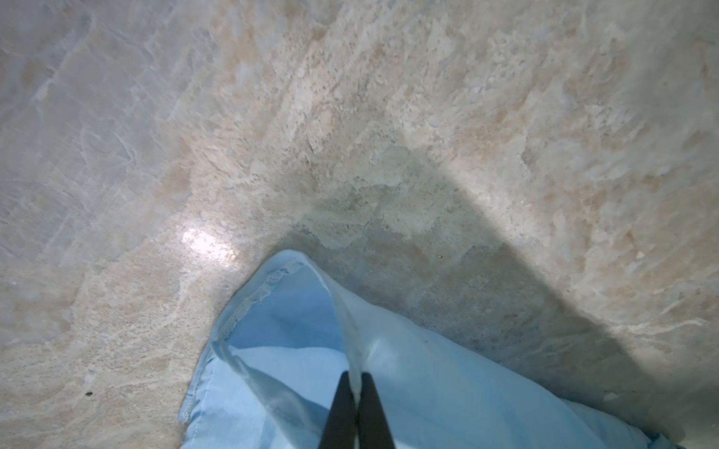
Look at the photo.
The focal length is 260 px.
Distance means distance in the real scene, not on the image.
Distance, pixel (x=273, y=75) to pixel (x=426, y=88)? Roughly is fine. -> 7 cm
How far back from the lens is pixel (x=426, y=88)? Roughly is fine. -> Its depth is about 13 cm.
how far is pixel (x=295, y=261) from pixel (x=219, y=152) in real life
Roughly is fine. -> Somewhere around 7 cm.
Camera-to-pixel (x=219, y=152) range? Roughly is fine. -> Close to 13 cm.
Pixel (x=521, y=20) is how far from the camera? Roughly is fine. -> Around 13 cm.
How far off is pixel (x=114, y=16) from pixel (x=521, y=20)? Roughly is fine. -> ~18 cm
